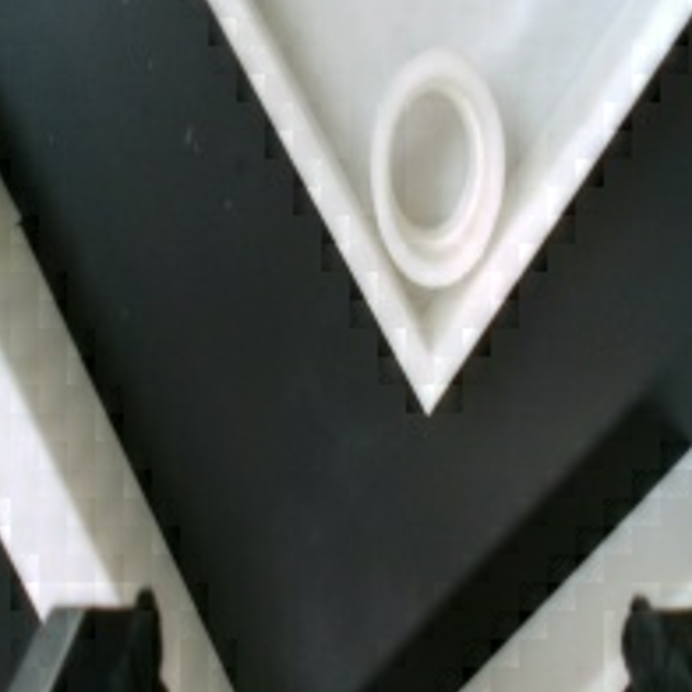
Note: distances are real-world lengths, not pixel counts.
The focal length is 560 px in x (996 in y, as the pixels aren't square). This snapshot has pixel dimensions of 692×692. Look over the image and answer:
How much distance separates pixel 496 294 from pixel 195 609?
0.113 meters

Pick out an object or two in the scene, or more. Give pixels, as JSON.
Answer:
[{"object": "round ring socket", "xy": [432, 157]}]

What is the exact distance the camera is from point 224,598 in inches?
7.22

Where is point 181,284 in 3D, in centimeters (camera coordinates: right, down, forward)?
(-5.0, -1.1, 17.0)

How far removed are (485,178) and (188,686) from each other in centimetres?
11.7

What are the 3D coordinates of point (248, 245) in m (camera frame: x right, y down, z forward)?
(-0.029, -0.017, 0.168)

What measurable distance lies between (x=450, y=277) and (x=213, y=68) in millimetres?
77

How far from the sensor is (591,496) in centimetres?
17.6

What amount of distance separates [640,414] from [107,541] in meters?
0.159

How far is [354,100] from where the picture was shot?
15.9cm

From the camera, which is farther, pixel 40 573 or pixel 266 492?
pixel 266 492

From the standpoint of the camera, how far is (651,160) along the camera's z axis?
16.2 cm

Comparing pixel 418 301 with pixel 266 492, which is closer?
pixel 418 301

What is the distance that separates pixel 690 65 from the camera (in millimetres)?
159

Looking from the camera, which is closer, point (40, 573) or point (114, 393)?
point (40, 573)

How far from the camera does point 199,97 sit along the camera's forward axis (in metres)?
0.163

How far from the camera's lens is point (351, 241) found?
0.447ft

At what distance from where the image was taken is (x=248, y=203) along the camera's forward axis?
0.167 metres
